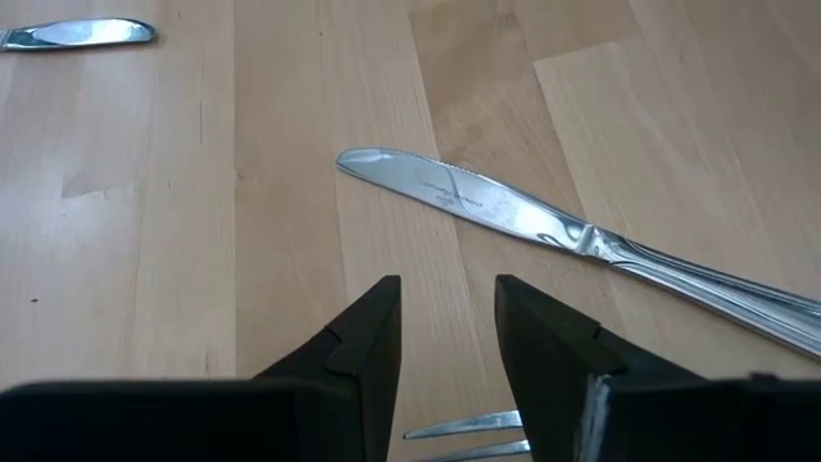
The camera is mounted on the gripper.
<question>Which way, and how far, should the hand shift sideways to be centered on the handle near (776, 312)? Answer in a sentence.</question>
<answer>I'd say 103 mm to the right.</answer>
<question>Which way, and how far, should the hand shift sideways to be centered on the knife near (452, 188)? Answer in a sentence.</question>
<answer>I'd say 6 mm to the right.</answer>
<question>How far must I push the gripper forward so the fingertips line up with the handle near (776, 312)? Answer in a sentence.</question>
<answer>It's 14 mm.</answer>
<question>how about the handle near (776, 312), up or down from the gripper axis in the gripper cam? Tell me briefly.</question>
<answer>Looks like down.</answer>
